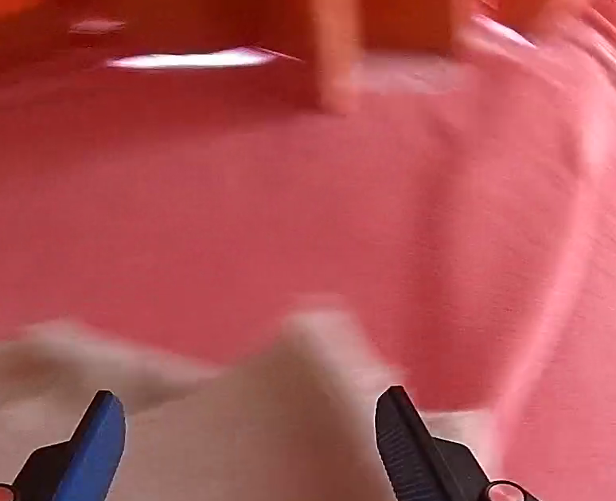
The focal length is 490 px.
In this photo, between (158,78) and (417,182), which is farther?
(158,78)

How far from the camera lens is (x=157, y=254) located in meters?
0.238

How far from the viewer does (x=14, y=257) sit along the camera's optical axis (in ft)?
0.773

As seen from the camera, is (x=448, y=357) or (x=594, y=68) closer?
(x=448, y=357)

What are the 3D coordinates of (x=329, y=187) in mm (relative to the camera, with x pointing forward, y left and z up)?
(268, -12, 34)

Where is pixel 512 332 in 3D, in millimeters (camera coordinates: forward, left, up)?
(210, -94, -36)

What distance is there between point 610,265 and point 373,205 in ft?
0.443

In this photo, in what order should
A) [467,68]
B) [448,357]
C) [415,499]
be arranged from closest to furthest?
[415,499] → [448,357] → [467,68]

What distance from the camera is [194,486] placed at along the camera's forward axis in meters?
0.153

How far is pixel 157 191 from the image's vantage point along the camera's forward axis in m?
0.266

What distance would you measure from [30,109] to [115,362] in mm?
257

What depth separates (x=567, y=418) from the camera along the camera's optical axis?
18.1 centimetres

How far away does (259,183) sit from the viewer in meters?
0.269

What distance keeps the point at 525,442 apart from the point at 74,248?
0.237m

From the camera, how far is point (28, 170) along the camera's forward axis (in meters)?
0.284

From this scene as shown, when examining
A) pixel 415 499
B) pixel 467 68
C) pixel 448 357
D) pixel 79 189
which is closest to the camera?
pixel 415 499

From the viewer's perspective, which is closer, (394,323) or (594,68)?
(394,323)

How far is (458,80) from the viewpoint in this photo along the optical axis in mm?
337

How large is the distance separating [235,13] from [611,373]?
1.136 feet

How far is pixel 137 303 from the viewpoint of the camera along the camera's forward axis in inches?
8.67

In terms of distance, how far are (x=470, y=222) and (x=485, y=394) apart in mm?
95

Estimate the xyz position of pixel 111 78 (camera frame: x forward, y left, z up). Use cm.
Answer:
(35.8, 15.5, 14.1)

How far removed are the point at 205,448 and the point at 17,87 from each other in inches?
14.28
